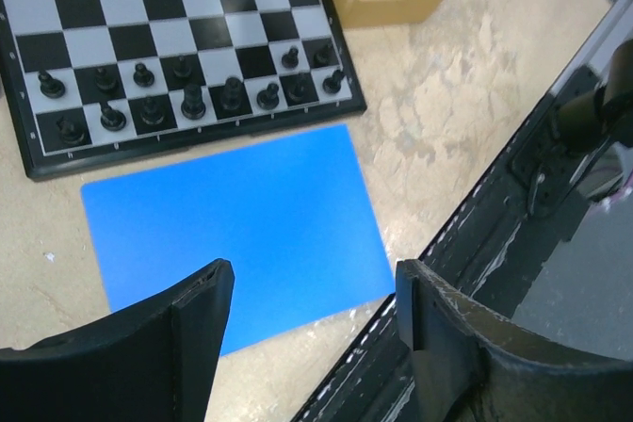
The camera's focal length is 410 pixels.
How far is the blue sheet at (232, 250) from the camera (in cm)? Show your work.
Real size ~ 22.5 cm
Endpoints: (103, 281), (374, 217)
Apparent size = sqrt((374 - 103)**2 + (281 - 217)**2) = 278 px
Distance from the camera = focal length * real size / apparent size = 410 * 22.5 / 278 = 33.2 cm
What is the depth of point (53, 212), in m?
0.302
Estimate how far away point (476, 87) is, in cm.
45.7
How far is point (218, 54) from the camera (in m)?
0.348
